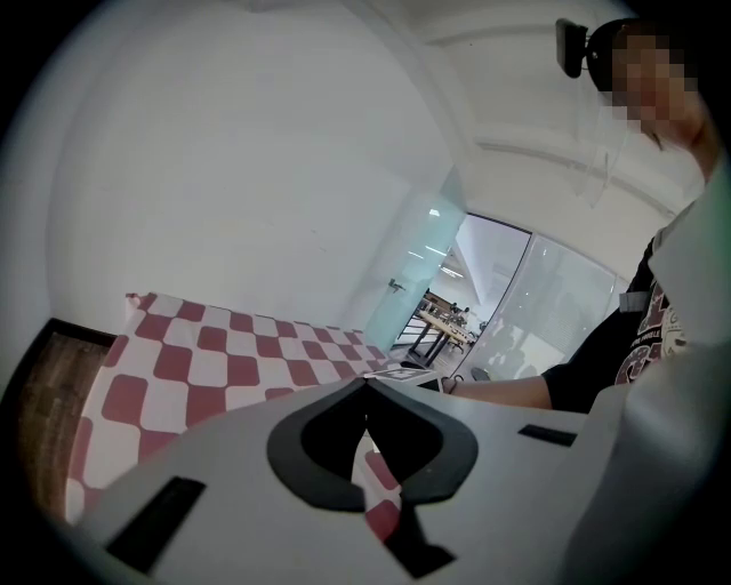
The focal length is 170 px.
The camera is separated from point (289,146) by 71 cm.
Point (230,285) lies at roughly 86 cm from the camera.
Comparing point (294,333) with point (366,296), the nearer to the camera is point (294,333).
Point (419,158) lies at roughly 123 cm from the camera.
Point (403,337) lies at roughly 317 cm from the camera.
From the lens, point (414,333) is about 335 cm away.
